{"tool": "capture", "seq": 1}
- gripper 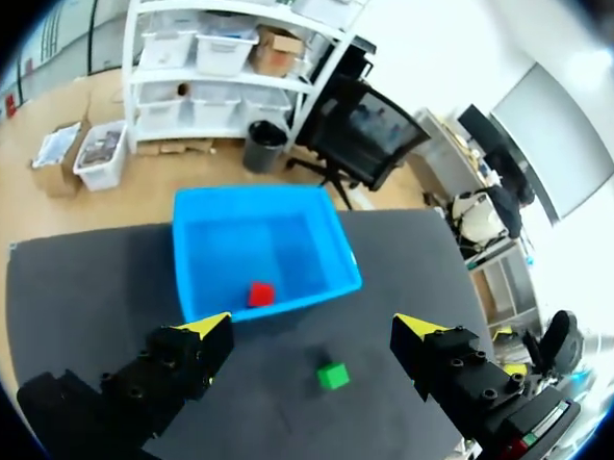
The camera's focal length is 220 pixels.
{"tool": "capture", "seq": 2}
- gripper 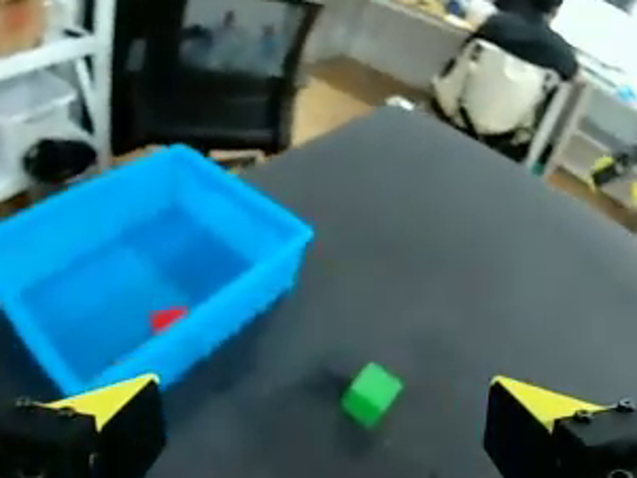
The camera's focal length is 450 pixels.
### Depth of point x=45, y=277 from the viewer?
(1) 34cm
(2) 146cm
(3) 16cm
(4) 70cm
(1) 34cm

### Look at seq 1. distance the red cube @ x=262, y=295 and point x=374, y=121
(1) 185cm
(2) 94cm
(2) 94cm

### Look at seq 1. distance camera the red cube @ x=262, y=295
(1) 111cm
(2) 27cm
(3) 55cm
(2) 27cm

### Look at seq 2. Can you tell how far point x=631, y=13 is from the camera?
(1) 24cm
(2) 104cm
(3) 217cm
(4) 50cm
(3) 217cm

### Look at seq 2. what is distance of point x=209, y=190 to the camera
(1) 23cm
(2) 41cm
(2) 41cm

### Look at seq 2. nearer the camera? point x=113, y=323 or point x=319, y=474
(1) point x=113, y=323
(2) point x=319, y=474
(2) point x=319, y=474

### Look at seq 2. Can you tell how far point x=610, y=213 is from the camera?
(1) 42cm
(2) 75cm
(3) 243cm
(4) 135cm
(3) 243cm

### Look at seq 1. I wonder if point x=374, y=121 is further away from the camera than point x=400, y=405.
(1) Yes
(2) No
(1) Yes

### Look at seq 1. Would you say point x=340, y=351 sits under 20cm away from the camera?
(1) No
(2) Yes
(1) No

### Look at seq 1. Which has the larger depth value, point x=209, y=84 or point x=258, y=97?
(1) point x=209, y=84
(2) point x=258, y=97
(2) point x=258, y=97

